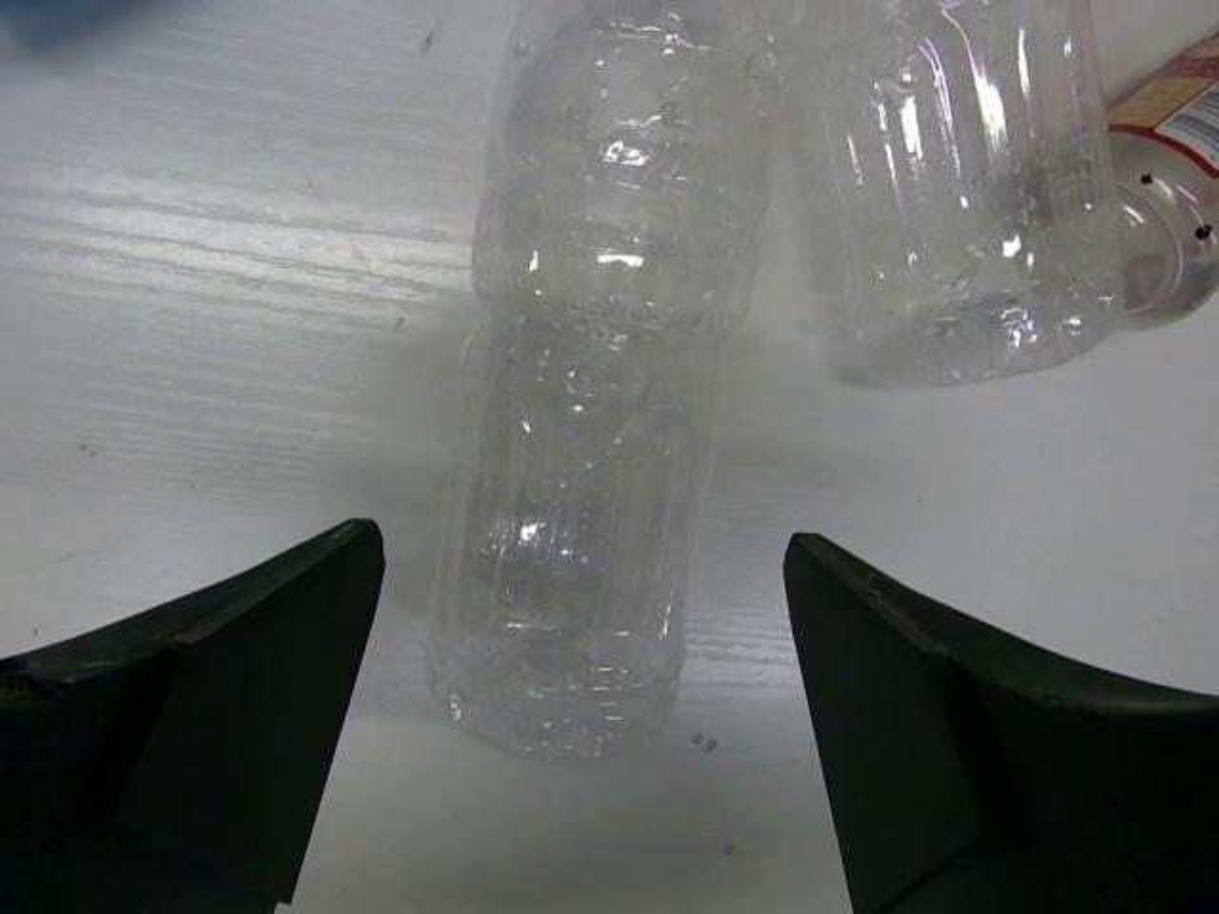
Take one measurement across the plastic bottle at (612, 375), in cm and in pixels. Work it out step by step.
Real span ≈ 6.9 cm
Edge pixels: (468, 352), (715, 392)
Span in pixels = √((715 - 468)² + (392 - 352)²) = 250 px
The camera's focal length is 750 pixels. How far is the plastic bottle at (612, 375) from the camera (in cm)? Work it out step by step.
Distance from the camera = focal length · real span / span in pixels = 750 · 6.9 / 250 = 20.7 cm
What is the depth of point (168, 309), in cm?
18.2
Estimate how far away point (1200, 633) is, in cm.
26.3
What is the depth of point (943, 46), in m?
0.209
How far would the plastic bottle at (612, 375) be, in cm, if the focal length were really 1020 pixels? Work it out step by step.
Distance from the camera = focal length · real span / span in pixels = 1020 · 6.9 / 250 = 28.2 cm
